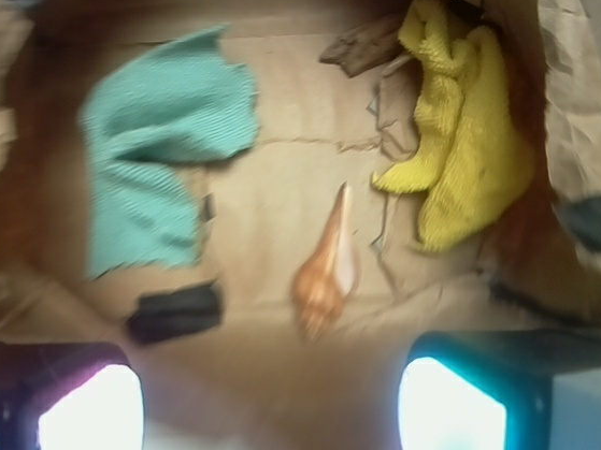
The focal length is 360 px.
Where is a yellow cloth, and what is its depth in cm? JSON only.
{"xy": [466, 150], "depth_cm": 15.9}
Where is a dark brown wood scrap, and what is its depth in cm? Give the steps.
Pixel: (366, 45)
Edges: (358, 27), (375, 66)
Apparent span = √((375 - 358)² + (66 - 27)²) = 43 px
True span ≈ 2.3 cm
Distance from the camera = focal length · true span / apparent span = 360 · 2.3 / 43 = 19.3 cm
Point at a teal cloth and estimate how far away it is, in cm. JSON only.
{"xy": [167, 150], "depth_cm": 17.5}
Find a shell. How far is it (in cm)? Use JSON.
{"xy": [327, 273], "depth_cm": 18.5}
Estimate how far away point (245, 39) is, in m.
0.198
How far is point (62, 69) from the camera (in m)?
0.189
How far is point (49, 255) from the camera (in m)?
0.183
